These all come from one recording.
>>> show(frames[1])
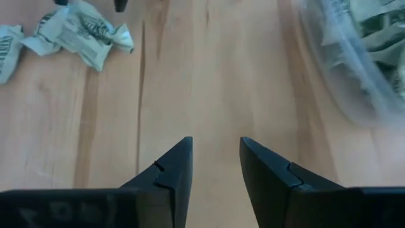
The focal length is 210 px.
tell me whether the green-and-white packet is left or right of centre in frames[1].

left

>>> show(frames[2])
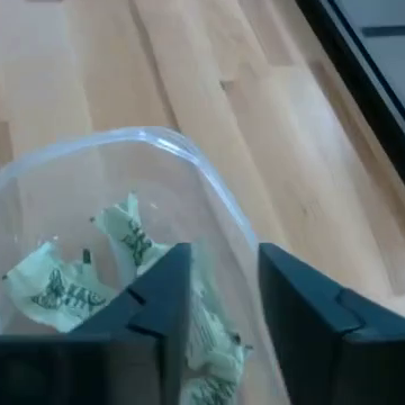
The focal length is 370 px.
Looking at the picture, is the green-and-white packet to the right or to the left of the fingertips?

left

